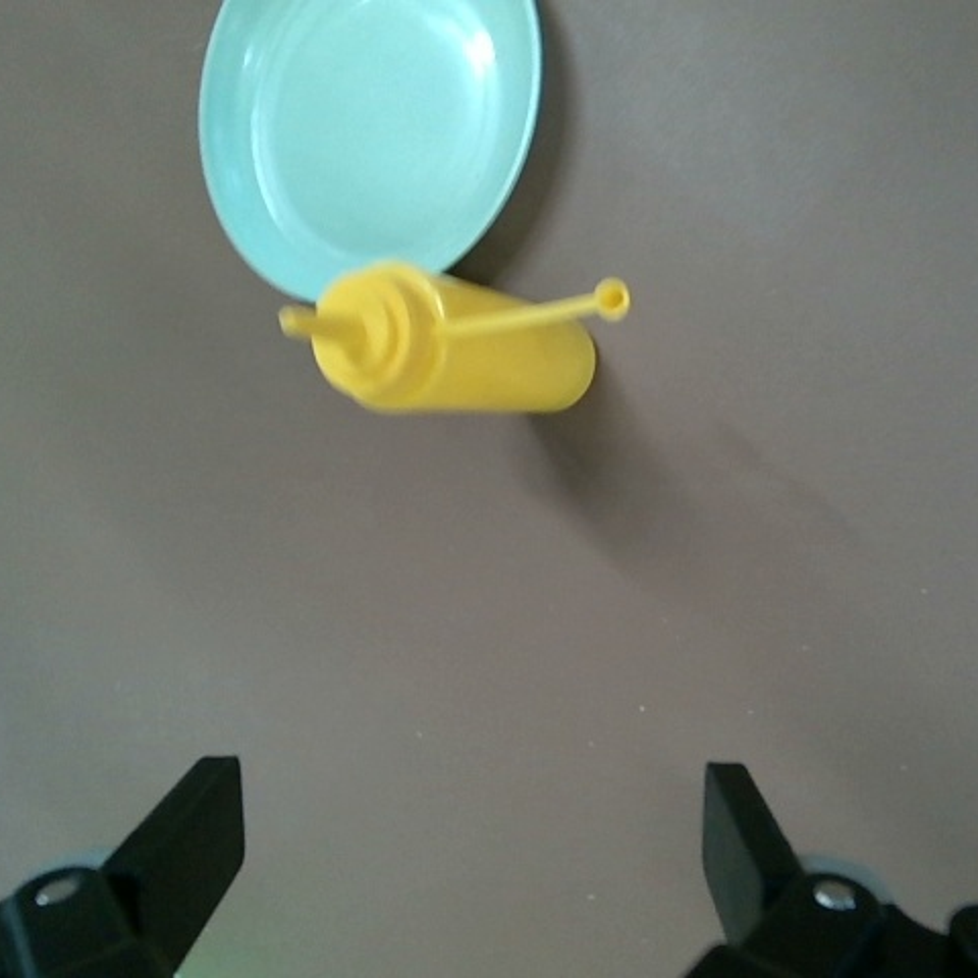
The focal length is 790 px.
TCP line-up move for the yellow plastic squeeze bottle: left: 2.7 cm and up: 9.7 cm
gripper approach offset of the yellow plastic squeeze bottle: 8.4 cm
